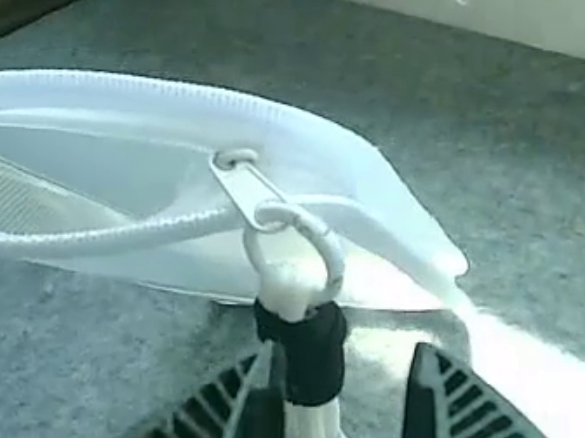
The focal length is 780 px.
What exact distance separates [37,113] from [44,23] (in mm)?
520

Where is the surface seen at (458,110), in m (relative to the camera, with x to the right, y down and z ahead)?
(0.100, -0.066, 0.468)

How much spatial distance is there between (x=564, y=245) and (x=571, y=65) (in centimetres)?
16.9

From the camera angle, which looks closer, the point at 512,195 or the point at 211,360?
the point at 211,360

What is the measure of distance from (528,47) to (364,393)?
0.294 m

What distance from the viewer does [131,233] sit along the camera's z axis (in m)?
0.173

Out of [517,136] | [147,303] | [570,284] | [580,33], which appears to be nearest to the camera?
[570,284]

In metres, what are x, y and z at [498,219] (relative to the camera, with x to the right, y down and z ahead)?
(0.104, 0.000, 0.388)

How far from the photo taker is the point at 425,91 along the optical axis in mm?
492

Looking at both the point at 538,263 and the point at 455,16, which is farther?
the point at 455,16

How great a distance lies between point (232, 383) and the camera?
0.387ft

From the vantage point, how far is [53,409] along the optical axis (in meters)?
0.344

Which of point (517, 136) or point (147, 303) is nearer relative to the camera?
point (147, 303)

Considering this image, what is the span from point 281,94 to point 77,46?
19.6cm

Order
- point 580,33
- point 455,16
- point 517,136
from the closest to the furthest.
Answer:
1. point 517,136
2. point 580,33
3. point 455,16

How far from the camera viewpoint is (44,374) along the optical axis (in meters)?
0.360

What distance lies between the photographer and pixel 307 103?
503 millimetres

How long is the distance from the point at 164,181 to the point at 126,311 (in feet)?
0.680

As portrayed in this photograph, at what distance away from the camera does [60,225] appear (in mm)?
198

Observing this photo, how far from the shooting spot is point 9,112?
0.186 metres

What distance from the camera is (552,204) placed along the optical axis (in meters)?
0.390

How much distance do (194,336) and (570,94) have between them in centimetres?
26.7

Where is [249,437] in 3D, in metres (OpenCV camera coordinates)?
(-0.006, 0.032, 0.115)
